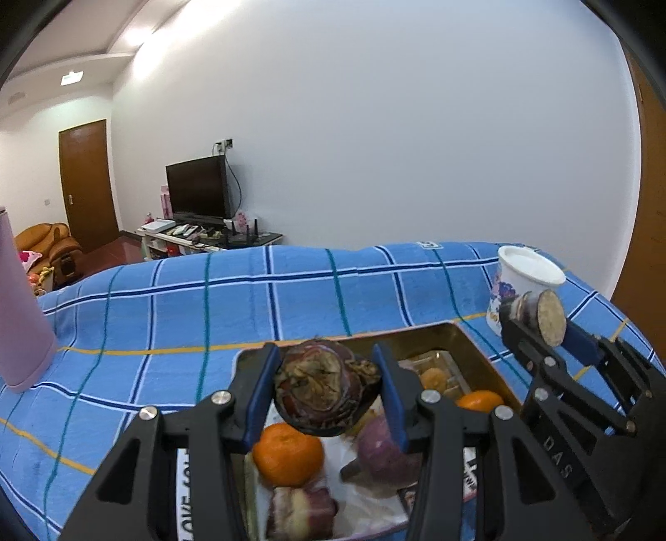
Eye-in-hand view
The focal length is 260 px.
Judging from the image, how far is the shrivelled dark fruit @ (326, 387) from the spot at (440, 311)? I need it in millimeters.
263 mm

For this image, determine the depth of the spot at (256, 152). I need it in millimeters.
1415 mm

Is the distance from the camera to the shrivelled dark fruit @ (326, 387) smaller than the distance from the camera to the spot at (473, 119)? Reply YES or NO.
YES

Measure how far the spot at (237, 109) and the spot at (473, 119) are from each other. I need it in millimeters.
1418 mm

